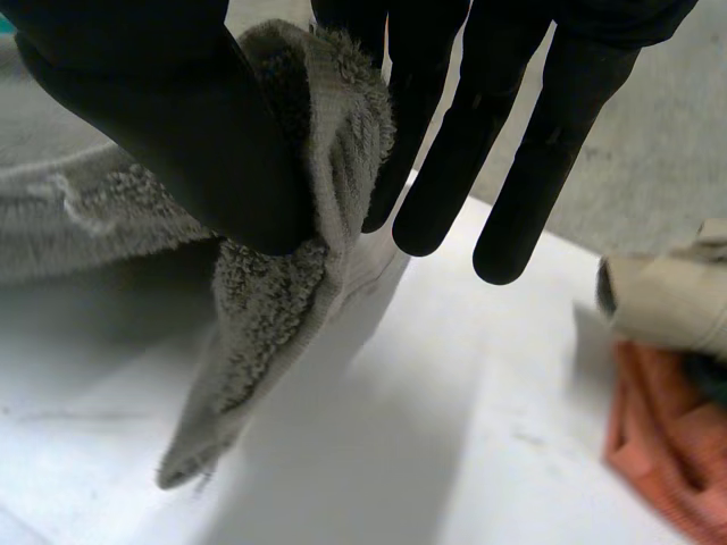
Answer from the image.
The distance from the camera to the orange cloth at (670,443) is 235 mm.
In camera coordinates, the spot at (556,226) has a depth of 571 mm.
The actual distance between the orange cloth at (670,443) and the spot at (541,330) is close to 118 mm.
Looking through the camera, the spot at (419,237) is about 149 mm away.
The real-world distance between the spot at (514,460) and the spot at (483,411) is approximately 31 mm.
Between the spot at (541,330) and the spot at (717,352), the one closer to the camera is the spot at (717,352).
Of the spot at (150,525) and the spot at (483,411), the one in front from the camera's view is the spot at (150,525).
